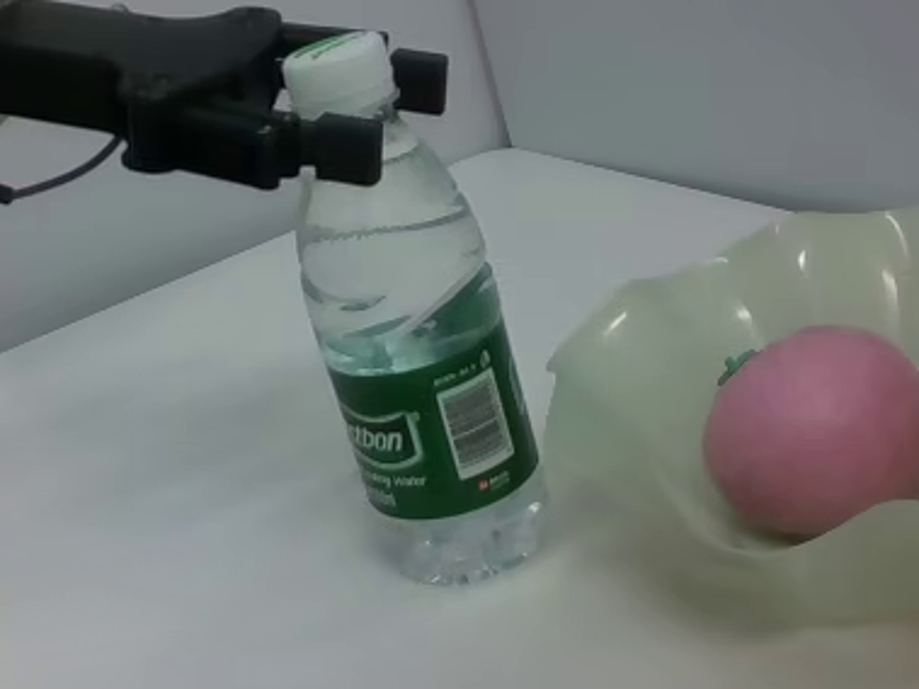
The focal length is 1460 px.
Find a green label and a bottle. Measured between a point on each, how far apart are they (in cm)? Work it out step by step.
Green label: at (444, 440), depth: about 45.5 cm
Bottle: at (396, 270), depth: about 44.0 cm
Offset across the image: about 5.4 cm
Depth offset = 45.5 - 44.0 = 1.5 cm
Straight-line distance = sqrt(offset across the image^2 + depth offset^2) = sqrt(5.4^2 + 1.5^2) = 5.6 cm
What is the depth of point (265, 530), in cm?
55.3
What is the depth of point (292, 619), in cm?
49.1
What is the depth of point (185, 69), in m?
0.434
